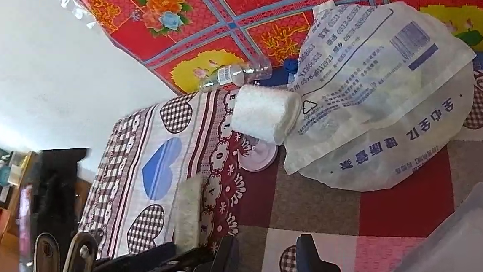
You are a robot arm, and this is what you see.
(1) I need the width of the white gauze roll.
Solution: About 4.9 centimetres
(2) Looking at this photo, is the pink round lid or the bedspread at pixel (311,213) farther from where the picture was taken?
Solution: The pink round lid
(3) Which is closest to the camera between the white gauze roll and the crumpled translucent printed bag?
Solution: The crumpled translucent printed bag
